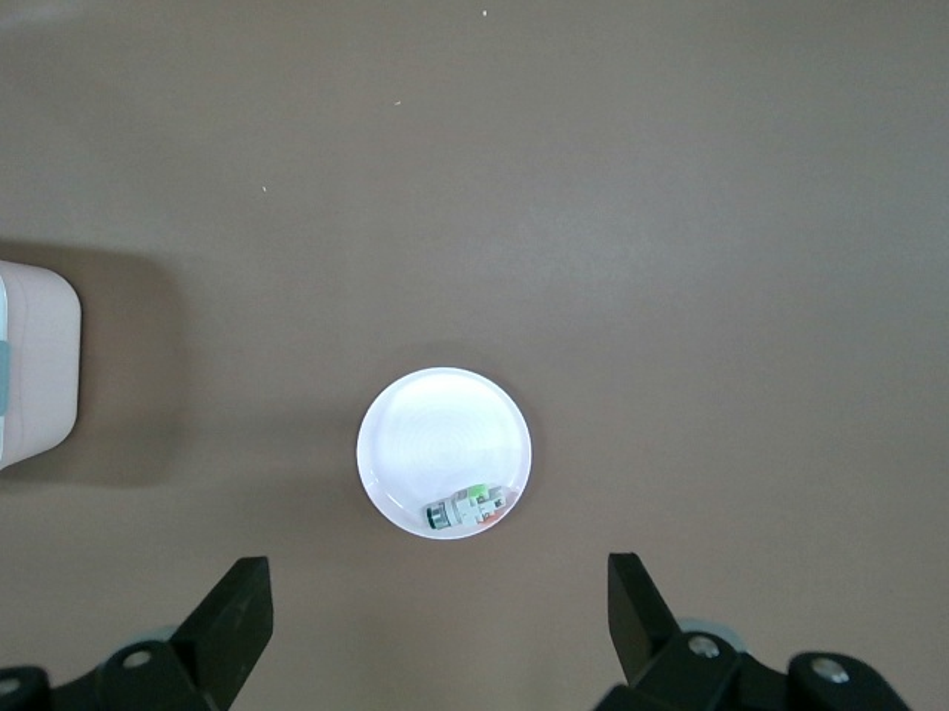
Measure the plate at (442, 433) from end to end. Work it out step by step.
True span ≈ 18.3 cm
Edge pixels: (358, 453), (530, 453)
Span in the image = 530 - 358 = 172 px
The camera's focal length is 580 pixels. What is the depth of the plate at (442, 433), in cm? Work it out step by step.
Depth = focal length · true span / span in the image = 580 · 18.3 / 172 = 61.7 cm
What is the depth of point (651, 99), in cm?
59.4
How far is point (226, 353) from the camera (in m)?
0.619
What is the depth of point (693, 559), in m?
0.625
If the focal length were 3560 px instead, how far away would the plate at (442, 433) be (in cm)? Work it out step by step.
Depth = focal length · true span / span in the image = 3560 · 18.3 / 172 = 378.8 cm
